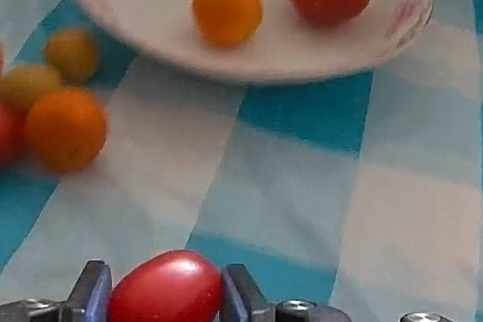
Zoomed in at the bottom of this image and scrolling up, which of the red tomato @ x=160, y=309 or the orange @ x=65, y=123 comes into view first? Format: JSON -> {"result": "the red tomato"}
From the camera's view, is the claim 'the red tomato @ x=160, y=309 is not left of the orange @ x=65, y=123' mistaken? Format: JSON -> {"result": "no"}
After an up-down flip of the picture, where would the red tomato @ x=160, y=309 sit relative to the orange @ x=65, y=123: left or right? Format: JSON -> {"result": "right"}
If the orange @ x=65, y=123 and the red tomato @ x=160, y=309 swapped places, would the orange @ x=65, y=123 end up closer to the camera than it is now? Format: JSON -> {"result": "yes"}
